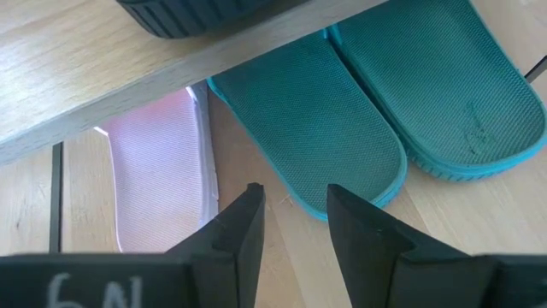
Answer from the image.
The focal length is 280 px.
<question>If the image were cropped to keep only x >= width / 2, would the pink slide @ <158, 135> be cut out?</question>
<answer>yes</answer>
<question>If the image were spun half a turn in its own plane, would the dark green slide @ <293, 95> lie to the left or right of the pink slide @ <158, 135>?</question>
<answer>left</answer>
